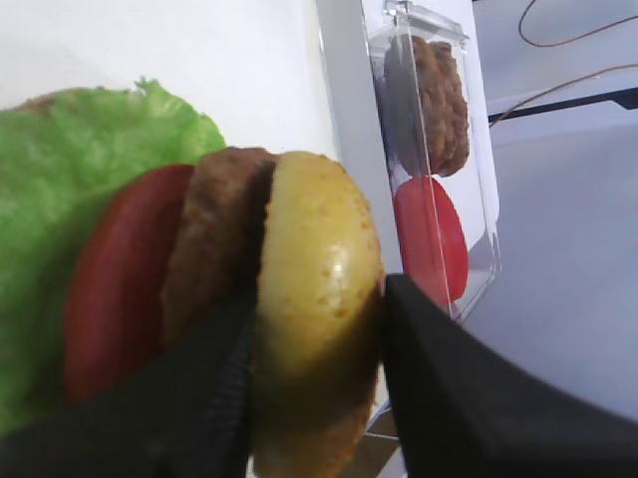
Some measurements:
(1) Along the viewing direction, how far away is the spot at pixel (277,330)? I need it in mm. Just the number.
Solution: 95
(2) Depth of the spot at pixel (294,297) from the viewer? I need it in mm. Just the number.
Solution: 94
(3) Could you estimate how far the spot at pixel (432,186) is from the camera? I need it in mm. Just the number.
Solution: 282
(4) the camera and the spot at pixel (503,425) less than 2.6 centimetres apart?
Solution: no
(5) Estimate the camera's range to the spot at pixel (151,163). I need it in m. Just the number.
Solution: 0.146
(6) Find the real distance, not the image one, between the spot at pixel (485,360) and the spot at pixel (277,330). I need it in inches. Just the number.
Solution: 1.5
